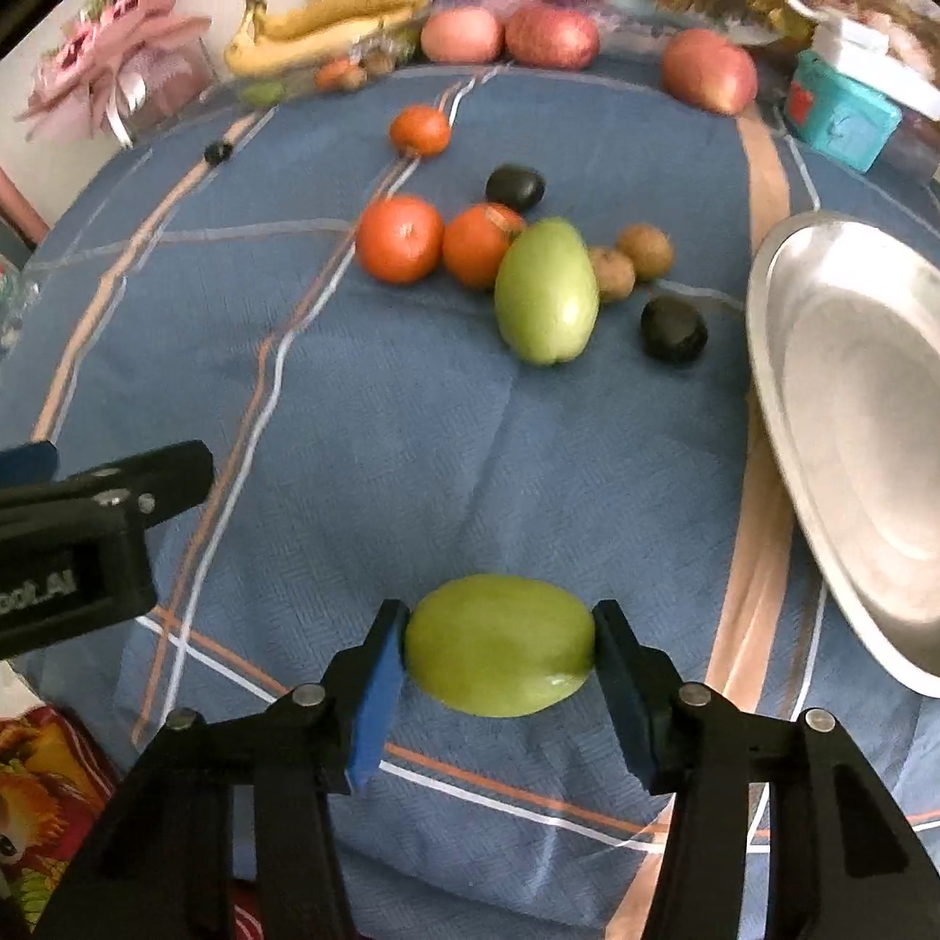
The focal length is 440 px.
Distance between the green fruit at x=502, y=643 and the blue striped tablecloth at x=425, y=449 please
Give it in mm. 83mm
Hey, how wide's the green fruit? Give it in mm. 47mm
